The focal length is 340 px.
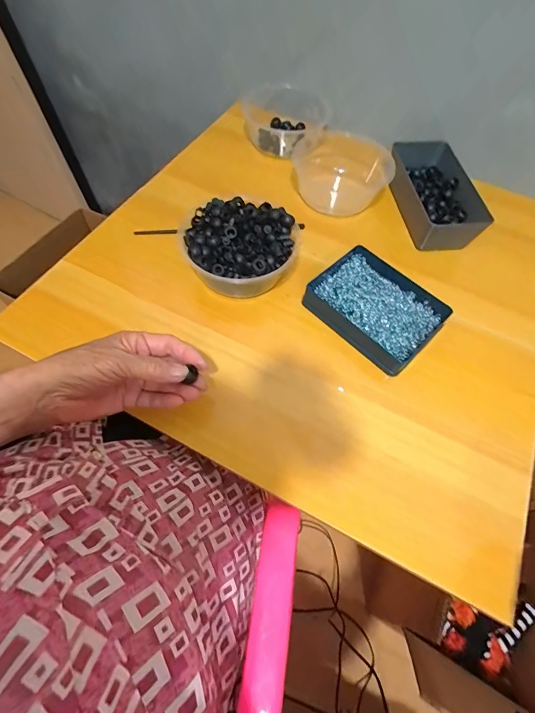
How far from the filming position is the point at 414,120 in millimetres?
546

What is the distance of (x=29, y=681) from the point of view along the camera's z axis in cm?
14.6

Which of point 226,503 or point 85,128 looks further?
point 85,128

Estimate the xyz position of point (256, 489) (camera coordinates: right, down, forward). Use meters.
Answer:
(-0.013, 0.158, 0.409)

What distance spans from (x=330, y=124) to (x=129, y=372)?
523 millimetres

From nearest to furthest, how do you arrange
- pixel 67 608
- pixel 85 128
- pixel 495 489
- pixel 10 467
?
pixel 67 608 → pixel 10 467 → pixel 495 489 → pixel 85 128

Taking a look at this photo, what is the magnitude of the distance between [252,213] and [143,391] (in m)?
0.250

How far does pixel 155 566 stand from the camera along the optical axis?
23.4cm

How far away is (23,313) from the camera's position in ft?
1.311

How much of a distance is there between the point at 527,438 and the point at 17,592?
0.443 m

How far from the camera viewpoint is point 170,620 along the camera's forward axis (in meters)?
0.215

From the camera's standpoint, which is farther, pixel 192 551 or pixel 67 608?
pixel 192 551

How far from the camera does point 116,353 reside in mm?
287

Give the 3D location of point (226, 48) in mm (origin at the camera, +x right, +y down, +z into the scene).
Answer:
(-119, -888, 995)

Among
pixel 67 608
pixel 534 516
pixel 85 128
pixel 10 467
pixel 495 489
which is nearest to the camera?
pixel 67 608

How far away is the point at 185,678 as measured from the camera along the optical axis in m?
0.202

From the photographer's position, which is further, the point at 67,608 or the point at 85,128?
the point at 85,128

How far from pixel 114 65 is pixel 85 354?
92.8cm

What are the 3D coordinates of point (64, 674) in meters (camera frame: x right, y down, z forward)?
(-0.092, 0.143, 0.156)

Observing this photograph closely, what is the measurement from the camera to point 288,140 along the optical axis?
1.919 ft

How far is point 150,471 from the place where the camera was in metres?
0.319

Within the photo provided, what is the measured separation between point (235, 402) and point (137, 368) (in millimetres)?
120

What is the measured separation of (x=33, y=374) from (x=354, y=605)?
2.396 ft
